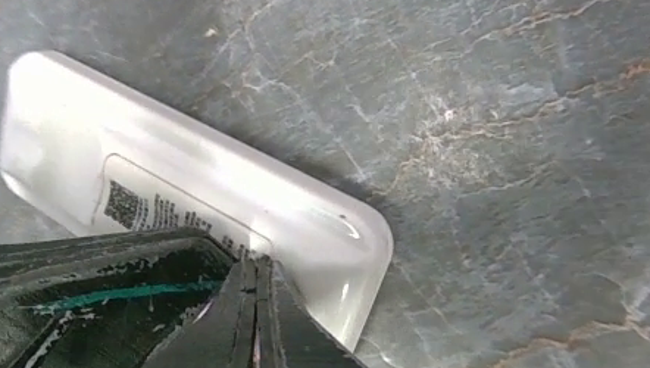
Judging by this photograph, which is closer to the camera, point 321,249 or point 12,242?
point 321,249

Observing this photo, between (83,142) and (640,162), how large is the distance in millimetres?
135

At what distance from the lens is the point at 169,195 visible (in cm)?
16.0

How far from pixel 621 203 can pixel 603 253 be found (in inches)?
0.40

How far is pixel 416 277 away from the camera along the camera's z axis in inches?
5.74

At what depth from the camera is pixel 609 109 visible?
0.12 metres

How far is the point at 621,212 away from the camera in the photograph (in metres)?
0.12

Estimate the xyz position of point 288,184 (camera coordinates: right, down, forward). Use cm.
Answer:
(-0.9, 0.0, 14.8)

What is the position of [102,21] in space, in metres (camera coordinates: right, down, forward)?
(-0.064, -0.047, 0.179)

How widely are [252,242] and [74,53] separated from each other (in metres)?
0.09

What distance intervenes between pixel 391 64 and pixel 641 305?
0.07 m

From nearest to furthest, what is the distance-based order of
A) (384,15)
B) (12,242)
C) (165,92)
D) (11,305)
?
(11,305) → (384,15) → (165,92) → (12,242)

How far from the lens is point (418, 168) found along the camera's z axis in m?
0.14

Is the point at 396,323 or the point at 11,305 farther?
the point at 396,323

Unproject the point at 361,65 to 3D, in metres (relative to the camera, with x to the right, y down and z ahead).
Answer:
(0.008, -0.026, 0.145)

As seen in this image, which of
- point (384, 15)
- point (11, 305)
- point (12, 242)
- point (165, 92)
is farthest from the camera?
point (12, 242)

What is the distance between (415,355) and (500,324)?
0.85 inches

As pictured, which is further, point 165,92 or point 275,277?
point 165,92

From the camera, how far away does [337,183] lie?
15.1cm

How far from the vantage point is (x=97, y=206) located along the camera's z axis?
0.17 meters

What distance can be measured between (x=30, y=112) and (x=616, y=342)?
16.2cm

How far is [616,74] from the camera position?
122 millimetres

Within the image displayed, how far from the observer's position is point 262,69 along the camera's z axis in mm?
157
